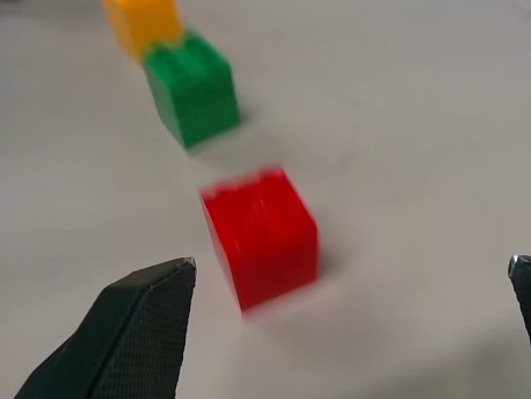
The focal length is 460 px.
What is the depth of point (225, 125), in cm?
23.4
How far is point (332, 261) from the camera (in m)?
0.189
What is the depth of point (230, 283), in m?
0.168
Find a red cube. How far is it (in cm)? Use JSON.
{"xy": [259, 234], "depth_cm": 15.1}
